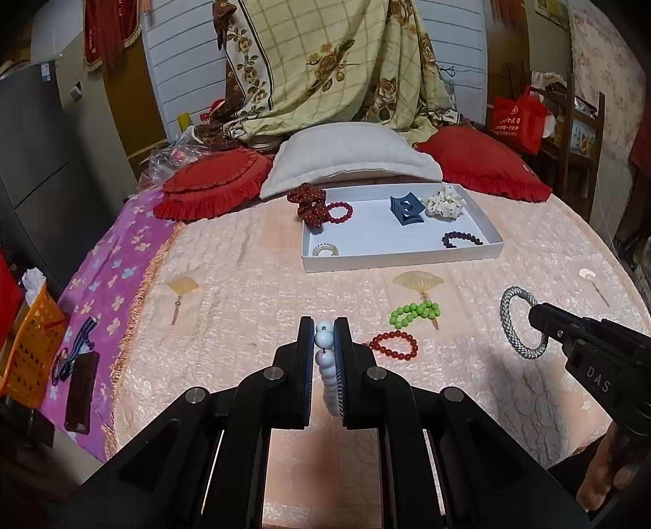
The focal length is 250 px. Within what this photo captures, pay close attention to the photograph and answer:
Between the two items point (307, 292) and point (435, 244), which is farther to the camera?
point (435, 244)

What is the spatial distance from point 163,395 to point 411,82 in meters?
1.266

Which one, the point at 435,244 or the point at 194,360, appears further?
the point at 435,244

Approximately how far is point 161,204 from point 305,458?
75.1 cm

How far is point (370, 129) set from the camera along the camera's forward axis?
580mm

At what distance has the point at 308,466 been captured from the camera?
0.624 ft

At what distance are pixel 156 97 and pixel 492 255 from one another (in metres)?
1.553

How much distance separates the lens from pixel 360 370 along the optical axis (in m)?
0.081

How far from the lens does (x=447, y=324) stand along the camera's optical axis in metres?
0.293

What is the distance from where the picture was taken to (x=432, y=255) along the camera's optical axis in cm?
36.0

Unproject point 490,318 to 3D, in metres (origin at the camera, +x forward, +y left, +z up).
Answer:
(0.286, -0.226, -0.074)

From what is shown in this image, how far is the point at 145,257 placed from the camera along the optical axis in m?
0.488

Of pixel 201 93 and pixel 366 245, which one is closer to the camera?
pixel 366 245

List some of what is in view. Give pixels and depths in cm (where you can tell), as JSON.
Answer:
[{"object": "orange basket", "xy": [34, 345]}, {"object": "white tray", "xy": [403, 259], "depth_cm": 36.8}, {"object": "draped floral blanket", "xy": [325, 59], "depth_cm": 77.7}, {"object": "grey pillow", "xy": [349, 160], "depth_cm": 53.3}, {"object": "green bead bracelet", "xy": [412, 313]}, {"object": "white bead bracelet", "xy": [327, 366]}]

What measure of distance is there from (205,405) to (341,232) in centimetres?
41.0

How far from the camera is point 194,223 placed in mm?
550

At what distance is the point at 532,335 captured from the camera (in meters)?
0.250

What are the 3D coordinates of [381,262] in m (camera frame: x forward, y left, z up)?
(0.372, -0.084, 0.003)
